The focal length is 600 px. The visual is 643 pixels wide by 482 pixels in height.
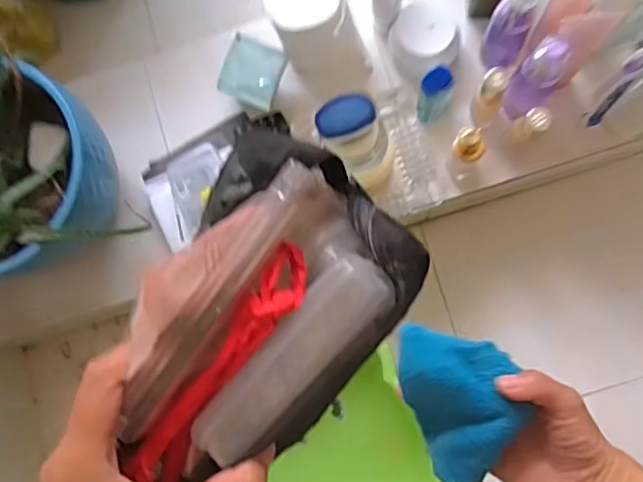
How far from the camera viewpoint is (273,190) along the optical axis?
261 millimetres

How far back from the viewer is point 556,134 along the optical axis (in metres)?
0.708

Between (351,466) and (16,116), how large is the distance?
0.555 metres

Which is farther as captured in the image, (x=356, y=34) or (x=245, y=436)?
(x=356, y=34)

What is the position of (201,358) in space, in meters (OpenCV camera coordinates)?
(-0.053, 0.052, 0.276)

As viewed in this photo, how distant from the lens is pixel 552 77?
1.920 feet

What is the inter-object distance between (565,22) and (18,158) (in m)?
0.578

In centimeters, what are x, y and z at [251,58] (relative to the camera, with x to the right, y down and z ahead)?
(-8.0, -21.2, 69.4)

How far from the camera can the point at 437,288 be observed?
78.8 cm

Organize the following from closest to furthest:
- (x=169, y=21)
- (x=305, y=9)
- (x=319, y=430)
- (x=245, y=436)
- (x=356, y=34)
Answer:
(x=245, y=436) < (x=305, y=9) < (x=356, y=34) < (x=319, y=430) < (x=169, y=21)

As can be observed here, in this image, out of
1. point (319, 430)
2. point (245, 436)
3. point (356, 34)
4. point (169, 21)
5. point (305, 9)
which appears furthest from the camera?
point (169, 21)

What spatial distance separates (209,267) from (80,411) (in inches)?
3.07

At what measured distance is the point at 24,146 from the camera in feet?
2.128

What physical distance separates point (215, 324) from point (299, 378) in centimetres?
4.5

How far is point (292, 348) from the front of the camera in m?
0.266

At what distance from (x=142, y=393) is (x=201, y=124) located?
54.5cm

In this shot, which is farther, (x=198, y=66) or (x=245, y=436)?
(x=198, y=66)

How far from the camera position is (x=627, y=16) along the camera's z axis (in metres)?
0.561

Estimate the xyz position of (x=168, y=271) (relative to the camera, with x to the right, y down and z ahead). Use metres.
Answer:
(-0.062, 0.012, 0.250)

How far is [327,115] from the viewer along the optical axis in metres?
0.526

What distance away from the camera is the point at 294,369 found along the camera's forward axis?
0.265 meters

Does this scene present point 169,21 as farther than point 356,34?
Yes

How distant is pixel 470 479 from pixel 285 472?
1.327 ft
